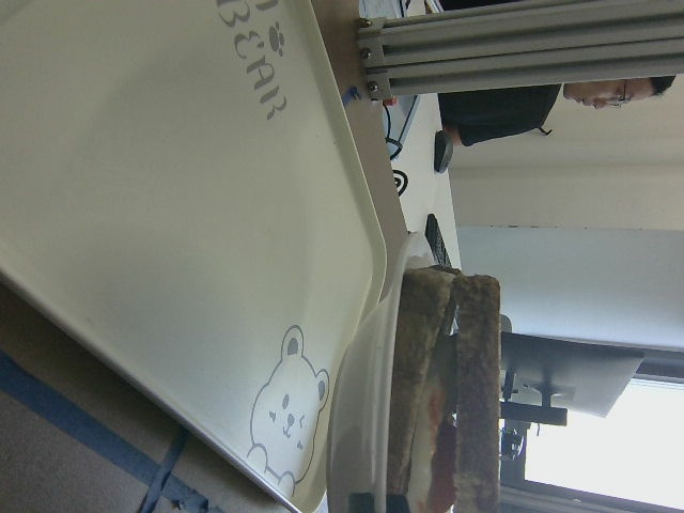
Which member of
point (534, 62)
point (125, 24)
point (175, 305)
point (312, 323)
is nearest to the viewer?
point (125, 24)

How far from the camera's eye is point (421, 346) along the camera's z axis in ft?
0.617

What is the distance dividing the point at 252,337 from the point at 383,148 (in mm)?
305

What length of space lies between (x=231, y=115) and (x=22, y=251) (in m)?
0.146

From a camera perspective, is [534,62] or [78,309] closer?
[78,309]

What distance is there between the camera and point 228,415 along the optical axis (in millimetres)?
289

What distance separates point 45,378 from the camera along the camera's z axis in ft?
0.599

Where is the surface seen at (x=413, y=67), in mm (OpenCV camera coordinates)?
(64, -175, 453)

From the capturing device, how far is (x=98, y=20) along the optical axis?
19.8 centimetres

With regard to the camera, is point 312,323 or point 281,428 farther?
point 312,323

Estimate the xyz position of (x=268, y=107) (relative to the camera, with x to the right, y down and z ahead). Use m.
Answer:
(-0.047, -0.098, 0.320)

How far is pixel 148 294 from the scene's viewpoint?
227 millimetres

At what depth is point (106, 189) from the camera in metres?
0.204

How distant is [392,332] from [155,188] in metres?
0.129

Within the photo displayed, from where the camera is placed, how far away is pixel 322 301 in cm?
40.8

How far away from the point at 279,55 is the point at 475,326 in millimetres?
233

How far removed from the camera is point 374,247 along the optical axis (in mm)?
518

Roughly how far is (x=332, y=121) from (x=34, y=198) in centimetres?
26.9

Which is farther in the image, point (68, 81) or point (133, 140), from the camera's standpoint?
point (133, 140)

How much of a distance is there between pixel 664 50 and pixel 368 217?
27.3 cm

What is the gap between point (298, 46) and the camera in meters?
0.354

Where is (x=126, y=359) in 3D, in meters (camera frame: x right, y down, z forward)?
(-0.088, 0.041, 0.203)

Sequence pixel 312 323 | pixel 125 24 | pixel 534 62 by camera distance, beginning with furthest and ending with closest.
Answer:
pixel 534 62 → pixel 312 323 → pixel 125 24
